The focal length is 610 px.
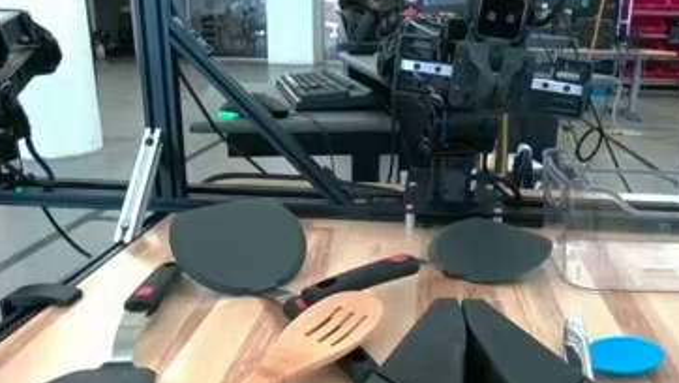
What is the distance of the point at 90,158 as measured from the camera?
3832 millimetres

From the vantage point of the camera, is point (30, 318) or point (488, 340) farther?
point (30, 318)

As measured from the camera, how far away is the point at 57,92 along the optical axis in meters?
3.766

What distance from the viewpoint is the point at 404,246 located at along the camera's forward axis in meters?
0.685

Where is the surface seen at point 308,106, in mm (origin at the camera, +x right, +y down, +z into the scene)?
(-54, -158, 1159)

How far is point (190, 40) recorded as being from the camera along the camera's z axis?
2.457 feet

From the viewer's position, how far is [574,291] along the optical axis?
1.845 feet

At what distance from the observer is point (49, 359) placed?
0.465m

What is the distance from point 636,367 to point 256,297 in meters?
0.324

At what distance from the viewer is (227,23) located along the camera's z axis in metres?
4.922

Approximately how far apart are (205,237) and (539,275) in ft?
1.089

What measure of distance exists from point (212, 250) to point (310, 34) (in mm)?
4504

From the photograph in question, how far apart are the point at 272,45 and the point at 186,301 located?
14.968 ft

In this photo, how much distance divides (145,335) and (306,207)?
319mm

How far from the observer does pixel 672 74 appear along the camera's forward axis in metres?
4.846

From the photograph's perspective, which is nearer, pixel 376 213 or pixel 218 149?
pixel 376 213

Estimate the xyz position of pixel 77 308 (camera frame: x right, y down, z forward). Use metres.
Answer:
(-0.223, 0.101, 0.545)

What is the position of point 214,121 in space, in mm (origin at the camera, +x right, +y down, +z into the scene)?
(-175, -99, 900)

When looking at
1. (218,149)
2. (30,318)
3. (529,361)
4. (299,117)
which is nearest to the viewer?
(529,361)

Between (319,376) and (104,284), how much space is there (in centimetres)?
26.2

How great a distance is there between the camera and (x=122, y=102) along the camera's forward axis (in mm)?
4859

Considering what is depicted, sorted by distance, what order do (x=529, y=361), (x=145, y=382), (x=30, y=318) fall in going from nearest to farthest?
(x=529, y=361) → (x=145, y=382) → (x=30, y=318)

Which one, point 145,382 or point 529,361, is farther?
point 145,382
